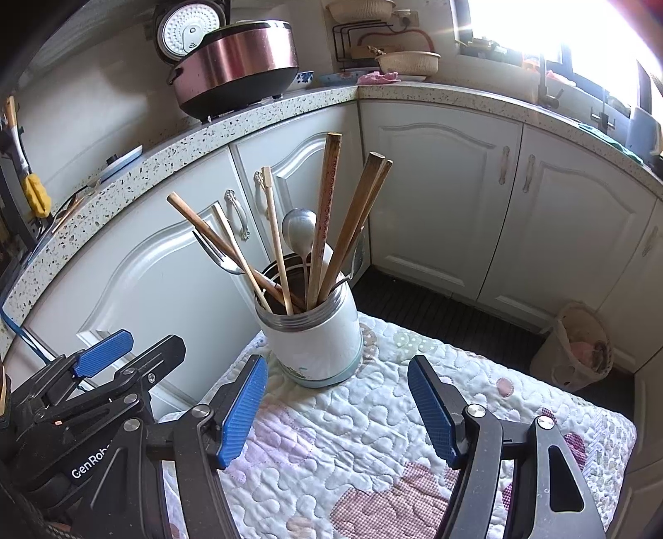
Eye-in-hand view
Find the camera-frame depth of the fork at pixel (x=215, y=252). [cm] Approximately 20.7 centimetres.
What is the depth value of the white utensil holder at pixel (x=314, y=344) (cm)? Approximately 22.2 centimetres.
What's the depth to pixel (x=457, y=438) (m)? Approximately 0.065 metres.
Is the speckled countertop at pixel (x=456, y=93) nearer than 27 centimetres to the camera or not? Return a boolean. False
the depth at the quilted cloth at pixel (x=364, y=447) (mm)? Approximately 228 millimetres.
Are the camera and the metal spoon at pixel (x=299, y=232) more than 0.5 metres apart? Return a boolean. False
